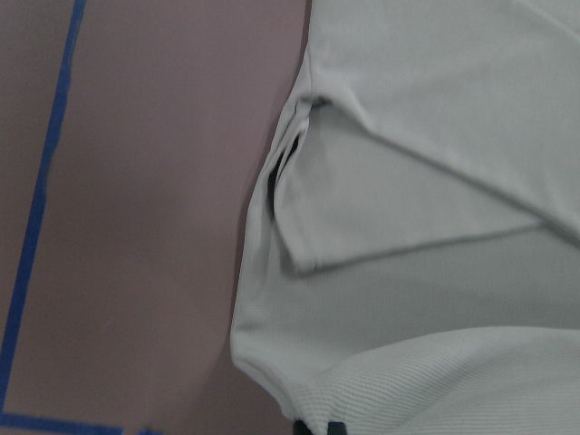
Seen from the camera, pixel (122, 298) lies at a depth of 12 inches.
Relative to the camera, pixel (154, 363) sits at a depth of 12 inches.
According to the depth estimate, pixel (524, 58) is 14 inches from the camera.
